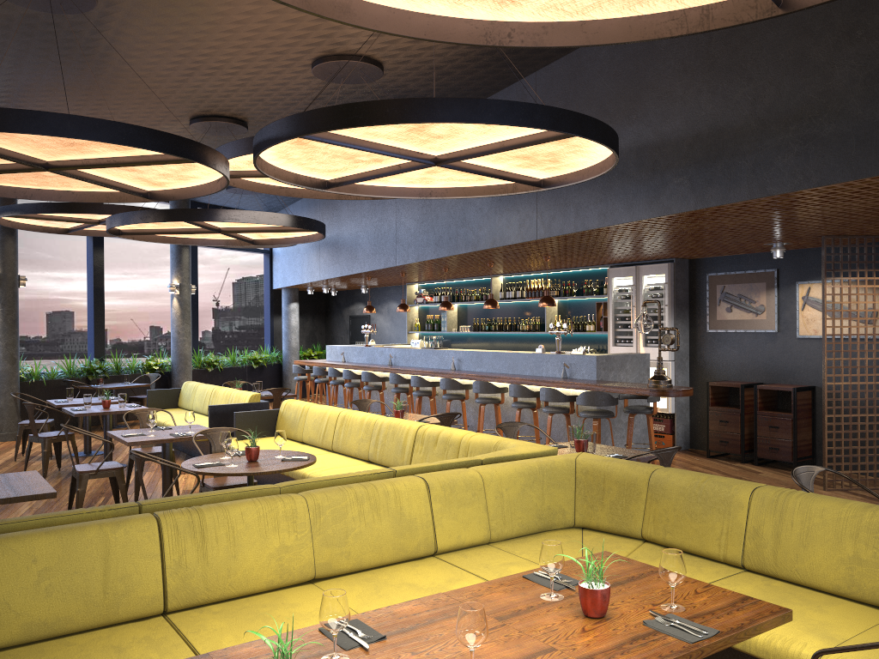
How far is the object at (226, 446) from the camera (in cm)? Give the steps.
Endpoints: (226, 430), (226, 457)
Real span ≈ 21.2 cm
Apparent span = 457 − 430 = 27 px
Focal length ≈ 760 px
Depth = focal length × real span / apparent span = 760 × 21.2 / 27 = 596.7 cm
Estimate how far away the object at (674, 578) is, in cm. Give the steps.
Endpoints: (672, 548), (672, 612)
Real span ≈ 23.2 cm
Apparent span = 612 − 548 = 64 px
Depth = focal length × real span / apparent span = 760 × 23.2 / 64 = 275.5 cm
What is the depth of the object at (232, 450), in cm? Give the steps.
Endpoints: (229, 436), (234, 467)
Real span ≈ 22.7 cm
Apparent span = √((234 − 229)² + (467 − 436)²) = 31 px
Depth = focal length × real span / apparent span = 760 × 22.7 / 31 = 556.5 cm
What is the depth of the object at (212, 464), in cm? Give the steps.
Endpoints: (193, 466), (227, 462)
Real span ≈ 25.1 cm
Apparent span = √((227 − 193)² + (466 − 462)²) = 34 px
Depth = focal length × real span / apparent span = 760 × 25.1 / 34 = 561.1 cm
